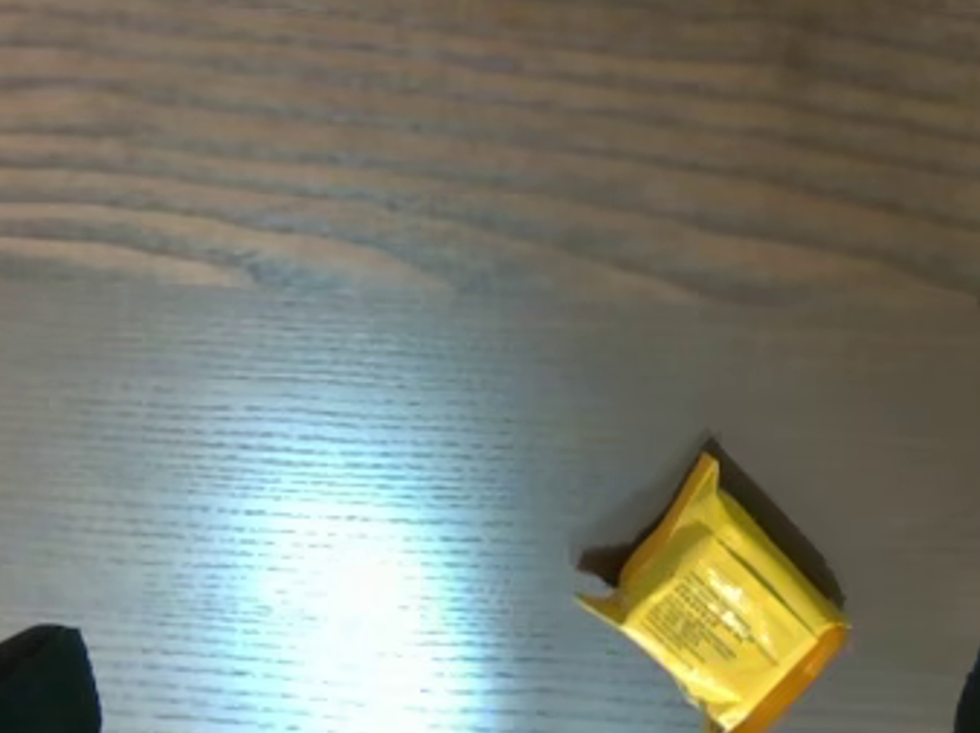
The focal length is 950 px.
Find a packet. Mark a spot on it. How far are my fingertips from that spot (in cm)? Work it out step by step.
Where the fingertips would meet: pixel (510, 678), depth ≈ 9.5 cm
Packet: pixel (717, 604), depth ≈ 27.5 cm
Forward = object depth - fingertip depth = 27.5 - 9.5 = 18.0 cm
Right of the fingertips ≈ 5.9 cm
Down from the fingertips ≈ 4.2 cm
Straight-line distance = √(forward² + right² + down²) = √(18.0² + 5.9² + 4.2²) = 19.4 cm
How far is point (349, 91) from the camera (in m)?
0.266
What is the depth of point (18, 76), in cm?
26.2
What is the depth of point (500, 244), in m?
0.277
